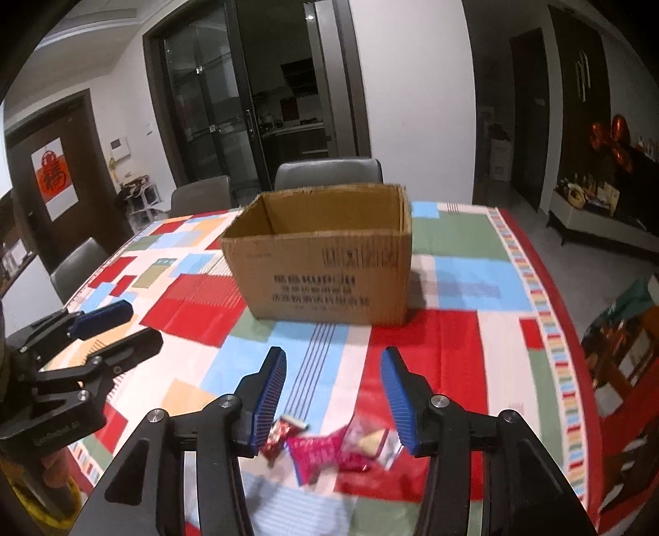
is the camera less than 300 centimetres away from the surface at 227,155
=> Yes
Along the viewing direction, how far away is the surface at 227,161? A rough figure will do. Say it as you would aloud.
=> One hundred sixty-four centimetres
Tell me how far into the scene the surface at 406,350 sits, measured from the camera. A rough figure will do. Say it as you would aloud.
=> Thirty-one centimetres
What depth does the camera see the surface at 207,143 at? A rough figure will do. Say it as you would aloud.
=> One hundred fifty-five centimetres
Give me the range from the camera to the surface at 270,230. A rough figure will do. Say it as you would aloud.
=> Forty-four centimetres
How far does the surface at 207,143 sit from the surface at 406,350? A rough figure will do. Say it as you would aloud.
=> One hundred ninety-nine centimetres
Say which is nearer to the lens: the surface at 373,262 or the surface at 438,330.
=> The surface at 373,262
